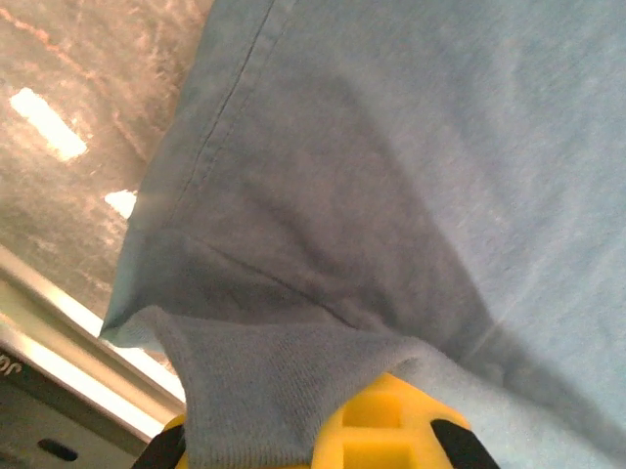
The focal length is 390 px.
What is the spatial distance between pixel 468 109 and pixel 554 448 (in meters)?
0.202

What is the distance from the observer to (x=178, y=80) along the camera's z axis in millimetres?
112

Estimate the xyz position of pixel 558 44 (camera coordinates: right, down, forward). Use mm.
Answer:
(87, -67, 132)

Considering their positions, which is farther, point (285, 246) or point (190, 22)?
point (285, 246)

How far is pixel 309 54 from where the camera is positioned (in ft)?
0.381

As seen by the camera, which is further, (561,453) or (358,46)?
(561,453)

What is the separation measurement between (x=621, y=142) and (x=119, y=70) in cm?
18.7

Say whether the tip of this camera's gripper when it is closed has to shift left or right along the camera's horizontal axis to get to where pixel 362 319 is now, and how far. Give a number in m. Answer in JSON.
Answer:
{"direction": "right", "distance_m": 0.021}

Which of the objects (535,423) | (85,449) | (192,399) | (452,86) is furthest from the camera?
(535,423)

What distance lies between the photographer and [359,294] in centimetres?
15.6

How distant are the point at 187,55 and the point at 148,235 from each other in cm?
5.8

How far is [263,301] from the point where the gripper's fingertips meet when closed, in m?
0.055

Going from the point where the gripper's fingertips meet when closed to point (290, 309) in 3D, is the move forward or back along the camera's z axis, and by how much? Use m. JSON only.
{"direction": "forward", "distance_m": 0.054}

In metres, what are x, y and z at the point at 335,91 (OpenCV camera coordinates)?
(0.009, -0.046, 0.122)

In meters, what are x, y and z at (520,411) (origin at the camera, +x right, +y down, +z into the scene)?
(0.111, 0.092, 0.199)

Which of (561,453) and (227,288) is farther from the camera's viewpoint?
(561,453)

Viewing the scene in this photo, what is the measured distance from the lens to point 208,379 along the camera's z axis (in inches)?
2.72

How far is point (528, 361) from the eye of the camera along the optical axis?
0.197m

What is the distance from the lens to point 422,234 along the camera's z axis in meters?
0.151

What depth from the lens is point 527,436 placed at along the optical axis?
0.205m

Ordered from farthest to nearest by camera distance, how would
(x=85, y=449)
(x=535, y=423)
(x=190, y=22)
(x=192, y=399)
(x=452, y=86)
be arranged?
(x=535, y=423) > (x=85, y=449) > (x=452, y=86) > (x=190, y=22) > (x=192, y=399)

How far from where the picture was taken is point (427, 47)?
0.405 ft

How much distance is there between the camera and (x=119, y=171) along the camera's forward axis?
11.8 centimetres

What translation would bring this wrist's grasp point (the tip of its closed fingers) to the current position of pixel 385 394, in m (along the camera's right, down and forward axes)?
(0.013, -0.005, -0.021)

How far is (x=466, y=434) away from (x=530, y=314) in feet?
0.489

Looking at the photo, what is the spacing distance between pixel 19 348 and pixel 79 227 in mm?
52

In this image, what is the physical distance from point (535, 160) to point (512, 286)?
5.8 cm
